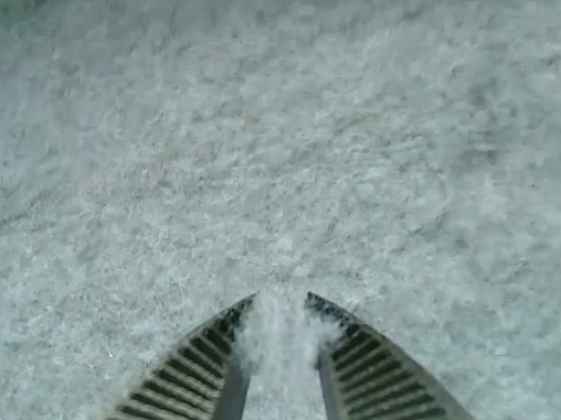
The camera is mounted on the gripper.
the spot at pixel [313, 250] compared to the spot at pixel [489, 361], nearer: the spot at pixel [489, 361]
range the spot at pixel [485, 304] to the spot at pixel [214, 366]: 5.0 in
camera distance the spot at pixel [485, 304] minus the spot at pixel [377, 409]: 3.9 in
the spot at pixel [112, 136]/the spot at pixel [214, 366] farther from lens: the spot at pixel [112, 136]
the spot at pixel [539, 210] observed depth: 7.8 in
